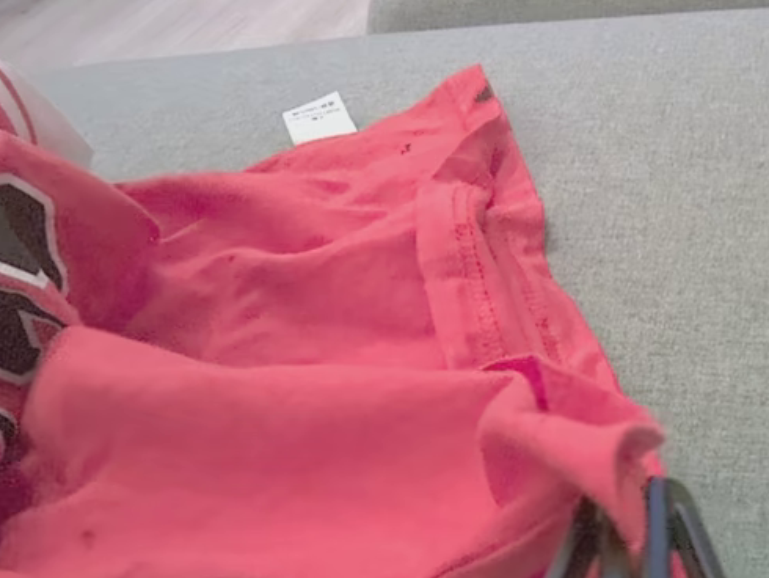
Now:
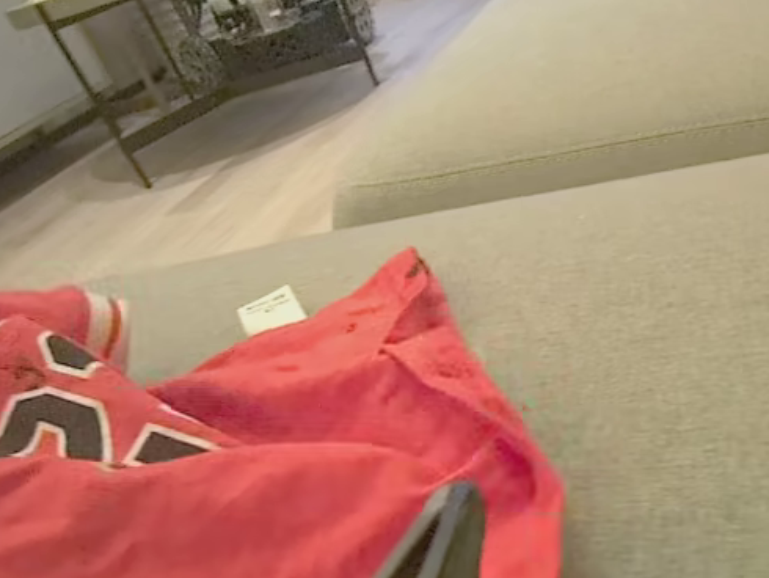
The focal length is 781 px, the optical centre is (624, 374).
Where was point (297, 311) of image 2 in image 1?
[347, 122]
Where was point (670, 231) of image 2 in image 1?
[760, 82]
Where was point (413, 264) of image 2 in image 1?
[481, 84]
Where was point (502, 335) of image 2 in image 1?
[574, 177]
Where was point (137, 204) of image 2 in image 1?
out of view
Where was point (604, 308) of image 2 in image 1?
[686, 161]
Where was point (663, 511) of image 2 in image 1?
[745, 388]
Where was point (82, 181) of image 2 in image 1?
out of view
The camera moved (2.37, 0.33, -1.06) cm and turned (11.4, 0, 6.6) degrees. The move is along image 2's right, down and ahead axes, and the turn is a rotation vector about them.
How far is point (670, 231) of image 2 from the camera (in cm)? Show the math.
In image 1: (760, 82)
Lens distortion: small
Without the rotation = (760, 82) rotated by (-11.4, 0, -6.6) degrees = (729, 236)
Parallax in x = 729 - 670 = 59 px
Pixels from centre = 729 - 624 = 105 px
Depth = (focal length * move right - pixels from centre * move ahead) / parallax = (781 * 2.37 - 105 * (-1.06)) / 59 = (1850.97 - (-111.3)) / 59 = 1962.27 / 59 = 33.3 cm
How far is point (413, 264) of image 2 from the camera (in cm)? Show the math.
In image 1: (481, 84)
Lens distortion: small
Without the rotation = (481, 84) rotated by (-11.4, 0, -6.6) degrees = (466, 267)
Parallax in x = 466 - 413 = 53 px
Pixels from centre = 466 - 624 = -158 px
Depth = (focal length * move right - pixels from centre * move ahead) / parallax = (781 * 2.37 - (-158) * (-1.06)) / 53 = (1850.97 - 167.48) / 53 = 1683.49 / 53 = 31.8 cm
